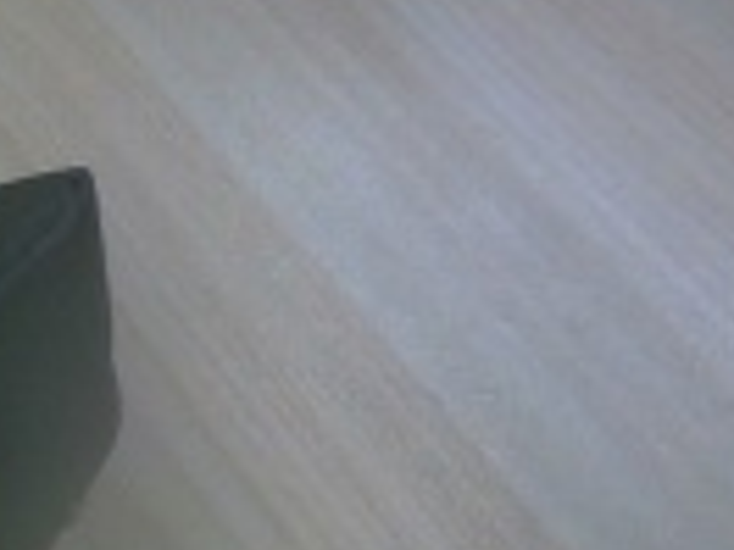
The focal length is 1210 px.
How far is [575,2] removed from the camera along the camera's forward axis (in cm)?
16.6

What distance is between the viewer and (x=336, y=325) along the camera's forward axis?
156mm

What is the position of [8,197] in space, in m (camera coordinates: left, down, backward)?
(0.025, -0.006, -0.090)

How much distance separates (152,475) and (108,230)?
33 mm

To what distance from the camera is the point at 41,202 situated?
0.290 feet

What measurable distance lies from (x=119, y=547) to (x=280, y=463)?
2.0cm

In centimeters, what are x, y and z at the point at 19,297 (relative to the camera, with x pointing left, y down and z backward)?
(2.2, 0.1, -8.2)

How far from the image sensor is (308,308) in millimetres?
157

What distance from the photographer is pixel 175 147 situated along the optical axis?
169 mm

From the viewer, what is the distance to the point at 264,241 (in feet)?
0.531

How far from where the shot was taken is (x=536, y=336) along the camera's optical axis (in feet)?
0.493

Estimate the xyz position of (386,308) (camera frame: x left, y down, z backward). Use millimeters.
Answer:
(-3, 4, -155)

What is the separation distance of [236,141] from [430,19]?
32mm

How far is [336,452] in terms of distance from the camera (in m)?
0.150

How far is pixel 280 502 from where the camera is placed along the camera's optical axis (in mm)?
150
